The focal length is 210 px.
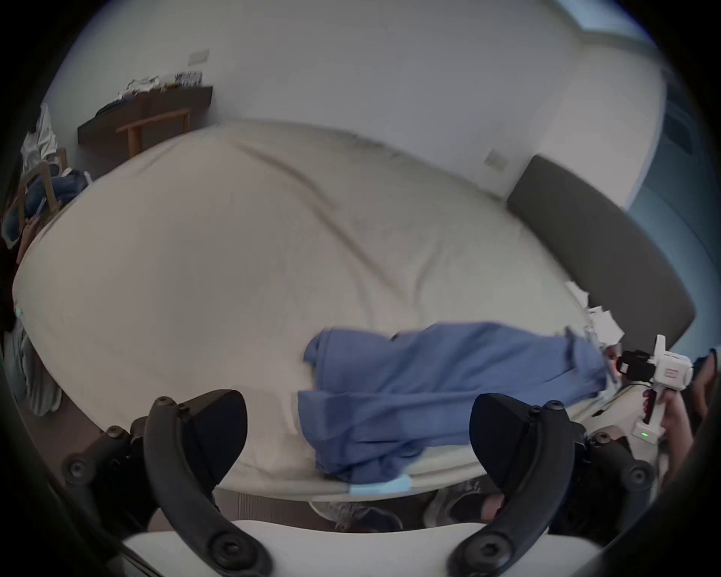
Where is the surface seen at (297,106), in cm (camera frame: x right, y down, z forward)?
(-38.7, -111.5, 94.6)

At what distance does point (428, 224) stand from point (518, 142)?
1.397 m

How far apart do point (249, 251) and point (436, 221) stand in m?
0.498

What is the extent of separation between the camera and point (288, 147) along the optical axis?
2.117 feet

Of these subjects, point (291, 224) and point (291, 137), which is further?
point (291, 137)

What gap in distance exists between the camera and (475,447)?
0.212 ft

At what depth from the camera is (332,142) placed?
916mm

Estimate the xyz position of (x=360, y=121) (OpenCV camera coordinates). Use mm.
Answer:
(-1, -1025, 1043)

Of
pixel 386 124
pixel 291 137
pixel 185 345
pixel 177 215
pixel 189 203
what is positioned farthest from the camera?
pixel 386 124

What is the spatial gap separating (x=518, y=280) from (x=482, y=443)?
2.063 ft

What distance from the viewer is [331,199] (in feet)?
1.408

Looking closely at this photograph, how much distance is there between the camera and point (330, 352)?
19.4 centimetres

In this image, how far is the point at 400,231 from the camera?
434 millimetres

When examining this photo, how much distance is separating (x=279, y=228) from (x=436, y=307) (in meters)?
0.269

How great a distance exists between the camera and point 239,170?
1.351 feet

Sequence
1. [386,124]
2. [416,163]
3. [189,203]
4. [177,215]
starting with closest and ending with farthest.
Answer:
[177,215] < [189,203] < [386,124] < [416,163]

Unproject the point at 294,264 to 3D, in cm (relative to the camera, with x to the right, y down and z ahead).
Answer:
(-8.6, -3.3, 26.9)

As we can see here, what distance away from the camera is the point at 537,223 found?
3.349 ft

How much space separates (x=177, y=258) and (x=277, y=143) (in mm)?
706

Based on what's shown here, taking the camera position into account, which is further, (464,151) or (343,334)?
(464,151)

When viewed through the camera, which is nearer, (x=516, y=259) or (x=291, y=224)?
(x=291, y=224)

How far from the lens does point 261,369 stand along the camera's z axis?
17.1 centimetres

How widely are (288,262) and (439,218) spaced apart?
0.503 m
